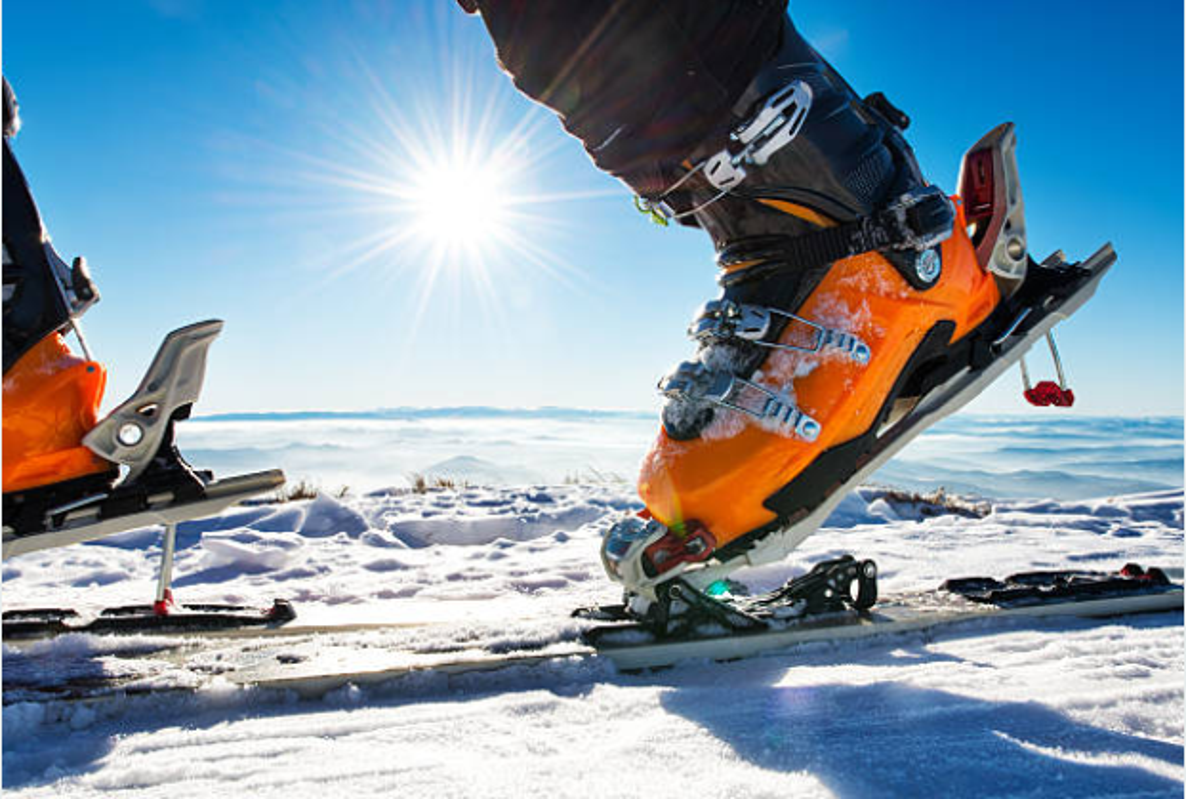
<question>Does the red binding lever near 1049,386 measure wider than 0.014 m across? (yes/no)</question>
<answer>yes</answer>
<question>What's the actual width across the metal clip near 761,325?</question>
<answer>I'd say 0.024 m.</answer>
<question>Need the metal clip near 761,325's length.</question>
<answer>It comes to about 0.108 m.</answer>
<question>Give me the longest visible dimension of the black ski binding near 744,609.</question>
<answer>About 0.182 m, I think.</answer>
